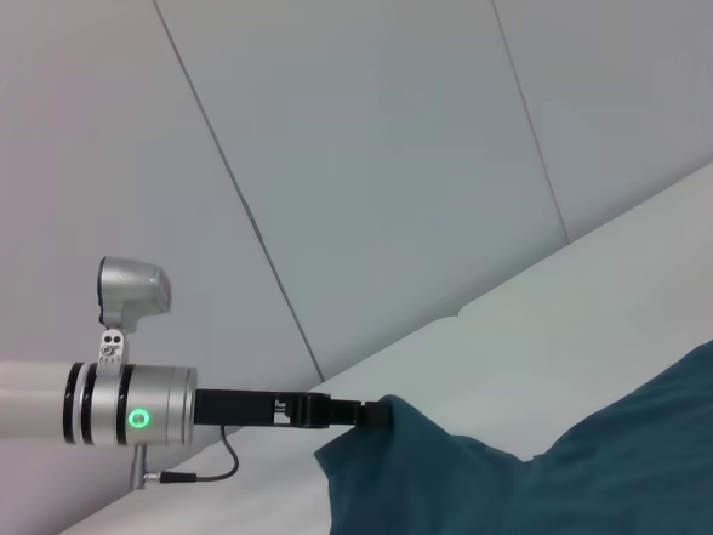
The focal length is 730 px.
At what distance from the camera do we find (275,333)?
2.830 feet

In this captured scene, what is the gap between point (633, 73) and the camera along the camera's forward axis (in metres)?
0.989

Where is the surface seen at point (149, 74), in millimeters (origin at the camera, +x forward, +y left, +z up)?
(773, 213, 199)

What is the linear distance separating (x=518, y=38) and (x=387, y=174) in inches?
9.49

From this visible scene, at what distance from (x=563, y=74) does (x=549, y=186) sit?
14.3cm

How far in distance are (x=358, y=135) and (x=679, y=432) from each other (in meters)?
0.504

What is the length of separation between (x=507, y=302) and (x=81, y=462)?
50.4 cm

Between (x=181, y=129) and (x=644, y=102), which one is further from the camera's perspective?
(x=644, y=102)

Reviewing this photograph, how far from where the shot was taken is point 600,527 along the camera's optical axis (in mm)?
435

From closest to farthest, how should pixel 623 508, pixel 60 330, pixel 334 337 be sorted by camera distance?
pixel 623 508, pixel 60 330, pixel 334 337

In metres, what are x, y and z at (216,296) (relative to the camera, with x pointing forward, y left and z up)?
(0.831, 0.157, -0.033)

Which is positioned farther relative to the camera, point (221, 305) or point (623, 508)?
point (221, 305)

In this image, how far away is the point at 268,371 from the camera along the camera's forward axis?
86.5 cm

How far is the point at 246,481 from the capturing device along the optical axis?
70.4cm

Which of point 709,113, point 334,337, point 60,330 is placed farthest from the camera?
point 709,113

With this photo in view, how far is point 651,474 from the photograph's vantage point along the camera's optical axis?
0.466 meters

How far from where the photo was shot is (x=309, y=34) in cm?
82.7

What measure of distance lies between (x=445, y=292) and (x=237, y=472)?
35.4 centimetres

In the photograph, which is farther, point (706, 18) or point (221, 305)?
point (706, 18)

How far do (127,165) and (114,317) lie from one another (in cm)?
30.5

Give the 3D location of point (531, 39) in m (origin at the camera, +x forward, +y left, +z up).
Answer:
(0.927, -0.220, 0.286)

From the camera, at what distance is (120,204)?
2.559 ft

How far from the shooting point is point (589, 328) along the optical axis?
0.712 metres
